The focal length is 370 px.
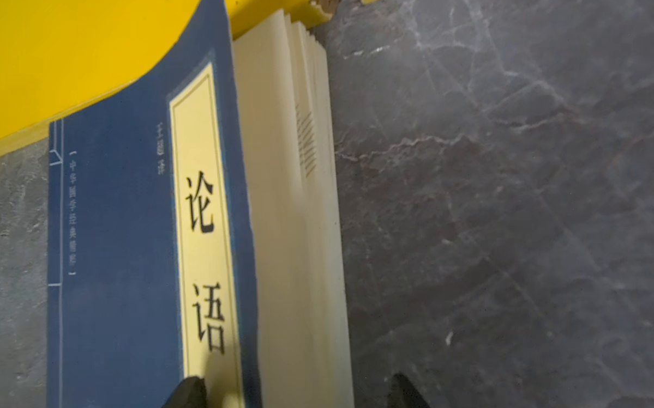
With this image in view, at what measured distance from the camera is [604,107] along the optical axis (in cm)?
9.3

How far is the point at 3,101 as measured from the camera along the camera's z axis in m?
0.164

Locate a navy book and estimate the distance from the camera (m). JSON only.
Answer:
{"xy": [121, 249], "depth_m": 0.125}

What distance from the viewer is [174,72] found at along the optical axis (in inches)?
4.13

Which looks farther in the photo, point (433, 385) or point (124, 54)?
point (124, 54)

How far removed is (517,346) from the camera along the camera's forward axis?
0.096 m

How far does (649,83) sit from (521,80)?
0.085 feet

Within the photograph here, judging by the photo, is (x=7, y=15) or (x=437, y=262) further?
(x=7, y=15)

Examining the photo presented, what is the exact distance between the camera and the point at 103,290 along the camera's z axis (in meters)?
0.129

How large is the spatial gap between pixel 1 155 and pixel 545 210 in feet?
0.798

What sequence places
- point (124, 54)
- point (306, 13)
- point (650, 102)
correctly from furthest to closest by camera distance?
point (124, 54) > point (306, 13) > point (650, 102)

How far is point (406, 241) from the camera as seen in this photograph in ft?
0.351

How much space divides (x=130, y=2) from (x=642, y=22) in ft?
0.530

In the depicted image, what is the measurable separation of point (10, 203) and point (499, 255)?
0.221 m

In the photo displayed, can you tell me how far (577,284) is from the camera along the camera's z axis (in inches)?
3.67

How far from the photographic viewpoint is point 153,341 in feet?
0.371

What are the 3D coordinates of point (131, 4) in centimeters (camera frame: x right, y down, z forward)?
(-7.7, -7.3, 13.5)

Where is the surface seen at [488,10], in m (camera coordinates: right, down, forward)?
(0.044, -0.050, 0.103)
